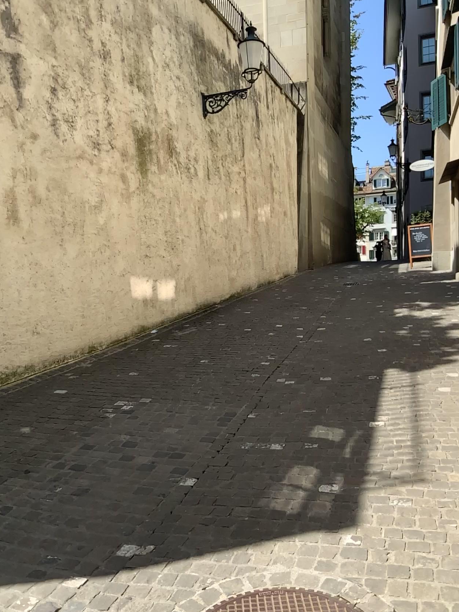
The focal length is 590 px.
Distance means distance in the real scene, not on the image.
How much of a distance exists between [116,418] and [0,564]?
2.10 m

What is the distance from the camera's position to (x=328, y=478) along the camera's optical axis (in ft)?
11.1

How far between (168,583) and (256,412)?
2.33m

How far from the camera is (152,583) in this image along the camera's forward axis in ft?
8.22

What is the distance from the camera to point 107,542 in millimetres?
2874

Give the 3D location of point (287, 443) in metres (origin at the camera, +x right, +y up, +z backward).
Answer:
(0.40, -0.94, -4.03)

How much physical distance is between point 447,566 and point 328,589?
513 millimetres

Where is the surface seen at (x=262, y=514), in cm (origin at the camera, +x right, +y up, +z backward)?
(17, -109, -305)

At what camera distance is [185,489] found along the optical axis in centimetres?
343

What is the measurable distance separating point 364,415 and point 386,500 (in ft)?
4.59

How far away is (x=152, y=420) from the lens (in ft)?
15.4

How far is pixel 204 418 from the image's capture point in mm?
4701

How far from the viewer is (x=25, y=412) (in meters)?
5.00

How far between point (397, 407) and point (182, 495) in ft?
6.42

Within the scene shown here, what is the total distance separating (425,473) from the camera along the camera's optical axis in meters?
3.32

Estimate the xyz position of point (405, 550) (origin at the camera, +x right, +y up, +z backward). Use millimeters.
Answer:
(779, -1081, -2578)

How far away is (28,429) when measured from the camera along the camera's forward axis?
4.54 metres
